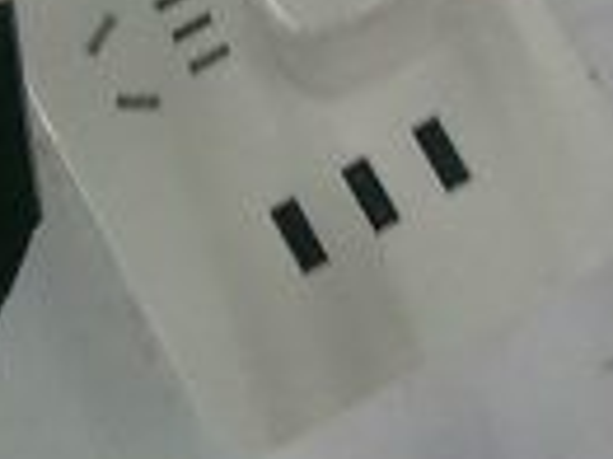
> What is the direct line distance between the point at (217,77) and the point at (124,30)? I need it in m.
Looks like 0.019 m.
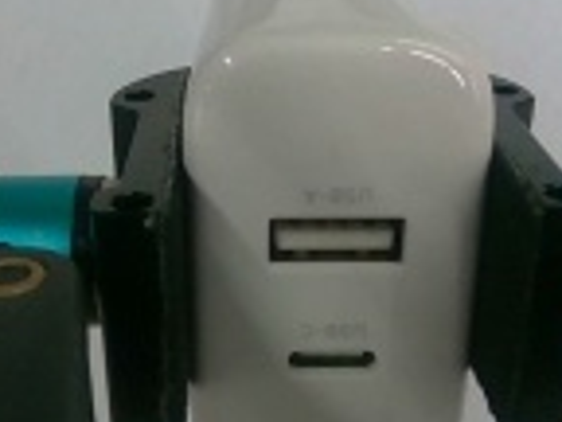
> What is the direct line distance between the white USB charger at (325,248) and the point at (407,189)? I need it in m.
Looks like 0.011 m.
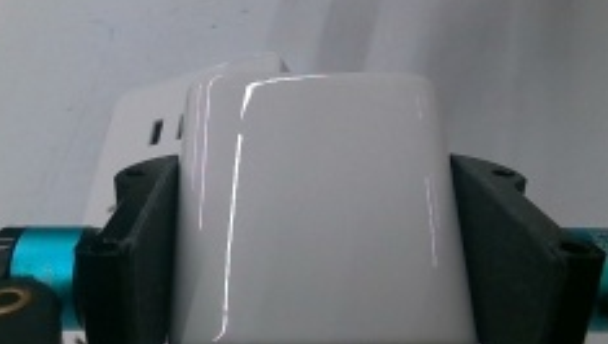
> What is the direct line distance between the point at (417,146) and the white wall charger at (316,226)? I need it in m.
Looks like 0.021 m.
